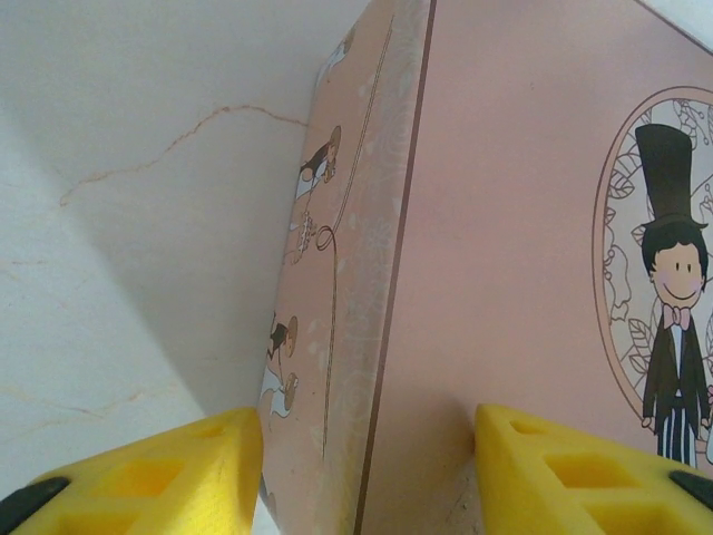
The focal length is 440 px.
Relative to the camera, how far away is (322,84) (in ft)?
0.540

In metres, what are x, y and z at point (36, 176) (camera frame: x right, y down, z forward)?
(-0.099, -0.028, 0.134)

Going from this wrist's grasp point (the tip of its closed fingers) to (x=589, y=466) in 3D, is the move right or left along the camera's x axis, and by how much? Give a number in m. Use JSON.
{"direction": "right", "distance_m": 0.036}

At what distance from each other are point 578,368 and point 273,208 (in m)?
0.114

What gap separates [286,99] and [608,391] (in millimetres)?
148

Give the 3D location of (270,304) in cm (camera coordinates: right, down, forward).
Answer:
(-3.2, 1.4, 16.2)

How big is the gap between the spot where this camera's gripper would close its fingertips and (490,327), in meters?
0.036

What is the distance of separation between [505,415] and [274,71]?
0.488 feet

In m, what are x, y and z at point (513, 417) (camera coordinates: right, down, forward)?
(0.030, 0.029, 0.083)

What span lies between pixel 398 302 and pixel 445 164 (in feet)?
0.106

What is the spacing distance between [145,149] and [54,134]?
0.026 meters

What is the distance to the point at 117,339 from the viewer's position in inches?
5.52

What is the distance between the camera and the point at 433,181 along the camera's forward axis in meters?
0.094

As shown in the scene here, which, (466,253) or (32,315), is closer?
(466,253)

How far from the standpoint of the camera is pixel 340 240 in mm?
112

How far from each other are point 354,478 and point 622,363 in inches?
3.25

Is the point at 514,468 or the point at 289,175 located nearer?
the point at 514,468

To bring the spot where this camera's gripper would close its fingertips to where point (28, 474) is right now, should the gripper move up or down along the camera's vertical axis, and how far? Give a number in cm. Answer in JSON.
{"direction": "down", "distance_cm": 2.6}

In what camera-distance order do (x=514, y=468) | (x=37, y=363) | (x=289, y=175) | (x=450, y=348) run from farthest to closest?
1. (x=289, y=175)
2. (x=37, y=363)
3. (x=450, y=348)
4. (x=514, y=468)

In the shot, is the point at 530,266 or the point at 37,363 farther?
the point at 37,363

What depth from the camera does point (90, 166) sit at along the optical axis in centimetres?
14.1

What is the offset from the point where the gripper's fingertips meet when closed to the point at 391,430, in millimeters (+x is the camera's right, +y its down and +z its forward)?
(5, -3, -9)

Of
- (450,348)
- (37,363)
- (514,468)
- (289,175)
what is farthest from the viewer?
(289,175)

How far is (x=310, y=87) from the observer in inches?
6.95

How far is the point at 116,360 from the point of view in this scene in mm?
140

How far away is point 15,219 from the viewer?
0.430 ft

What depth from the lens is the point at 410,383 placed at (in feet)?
0.287
